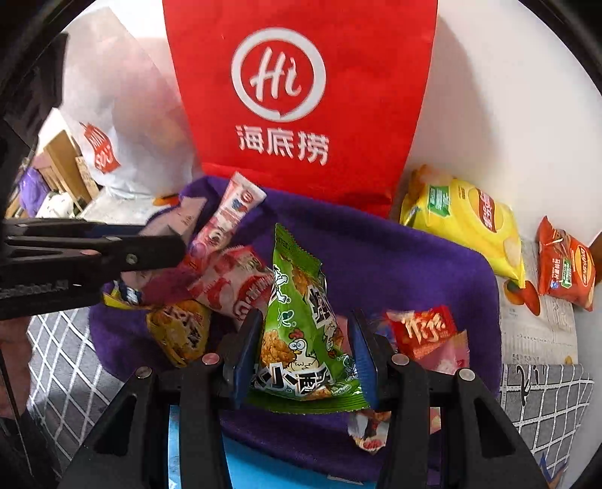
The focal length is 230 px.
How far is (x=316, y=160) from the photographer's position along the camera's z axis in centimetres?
19.2

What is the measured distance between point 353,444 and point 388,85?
246 millimetres

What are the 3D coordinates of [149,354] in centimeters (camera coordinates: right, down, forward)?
(-11.9, 7.5, 13.7)

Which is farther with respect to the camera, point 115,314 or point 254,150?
point 254,150

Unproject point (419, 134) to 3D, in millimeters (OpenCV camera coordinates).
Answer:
(139, -149, 230)

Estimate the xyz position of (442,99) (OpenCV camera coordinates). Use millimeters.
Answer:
(155, -177, 183)

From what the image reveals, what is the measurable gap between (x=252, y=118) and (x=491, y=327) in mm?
280

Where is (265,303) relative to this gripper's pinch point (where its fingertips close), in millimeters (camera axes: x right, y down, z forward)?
(-32, -1, 43)

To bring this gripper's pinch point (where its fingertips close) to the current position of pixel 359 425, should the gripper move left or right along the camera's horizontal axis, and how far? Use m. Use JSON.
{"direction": "right", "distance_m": 0.032}

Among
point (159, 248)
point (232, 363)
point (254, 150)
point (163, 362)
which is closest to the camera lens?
point (232, 363)

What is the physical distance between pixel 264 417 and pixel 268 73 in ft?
0.843

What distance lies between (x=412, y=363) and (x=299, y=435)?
0.109 meters

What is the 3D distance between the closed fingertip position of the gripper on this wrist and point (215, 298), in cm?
7.5

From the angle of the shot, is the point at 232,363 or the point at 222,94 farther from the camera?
the point at 222,94

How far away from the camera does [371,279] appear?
8.02 inches

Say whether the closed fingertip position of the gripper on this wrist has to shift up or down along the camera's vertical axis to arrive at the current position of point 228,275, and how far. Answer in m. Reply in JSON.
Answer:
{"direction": "up", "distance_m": 0.022}

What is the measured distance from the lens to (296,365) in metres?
0.082

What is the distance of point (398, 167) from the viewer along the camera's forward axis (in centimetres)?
16.7

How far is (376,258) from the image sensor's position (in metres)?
0.215

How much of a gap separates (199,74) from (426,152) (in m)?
0.271

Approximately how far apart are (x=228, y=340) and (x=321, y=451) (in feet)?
0.352

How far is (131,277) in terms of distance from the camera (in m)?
0.131

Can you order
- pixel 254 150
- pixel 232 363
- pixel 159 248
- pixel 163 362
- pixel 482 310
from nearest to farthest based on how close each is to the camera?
pixel 232 363 < pixel 159 248 < pixel 163 362 < pixel 482 310 < pixel 254 150

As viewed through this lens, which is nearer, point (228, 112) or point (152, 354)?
point (152, 354)

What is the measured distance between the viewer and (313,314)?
9.7cm

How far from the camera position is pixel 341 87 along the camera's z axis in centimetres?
13.1

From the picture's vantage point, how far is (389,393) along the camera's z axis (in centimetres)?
6.3
